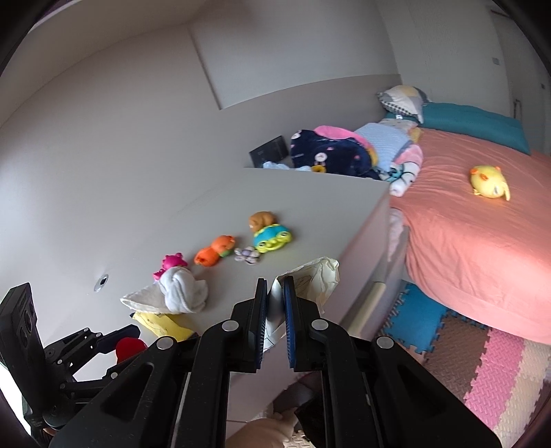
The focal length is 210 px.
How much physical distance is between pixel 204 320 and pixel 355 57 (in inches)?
66.13

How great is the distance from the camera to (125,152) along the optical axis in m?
0.427

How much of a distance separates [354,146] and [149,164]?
2.030 ft

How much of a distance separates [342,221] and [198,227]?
12.42 inches

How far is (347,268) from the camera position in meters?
0.305

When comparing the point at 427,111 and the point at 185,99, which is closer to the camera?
the point at 185,99

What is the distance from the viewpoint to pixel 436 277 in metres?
0.663

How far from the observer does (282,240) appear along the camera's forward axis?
0.301 m

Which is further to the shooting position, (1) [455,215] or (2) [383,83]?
(2) [383,83]

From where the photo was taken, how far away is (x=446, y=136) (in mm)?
1066

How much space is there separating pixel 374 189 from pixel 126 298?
1.485 feet

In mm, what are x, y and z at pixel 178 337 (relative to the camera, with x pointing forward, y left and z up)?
(217, 120, -129)

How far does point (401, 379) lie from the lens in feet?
0.147

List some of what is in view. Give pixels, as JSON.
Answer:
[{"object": "yellow plush", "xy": [489, 181]}, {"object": "pink bed", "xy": [482, 241]}]

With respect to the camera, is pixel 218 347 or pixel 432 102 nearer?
pixel 218 347

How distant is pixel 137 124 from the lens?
0.424m

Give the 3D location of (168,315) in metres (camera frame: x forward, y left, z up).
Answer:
(0.273, 0.162, -0.126)

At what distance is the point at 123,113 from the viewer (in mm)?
385
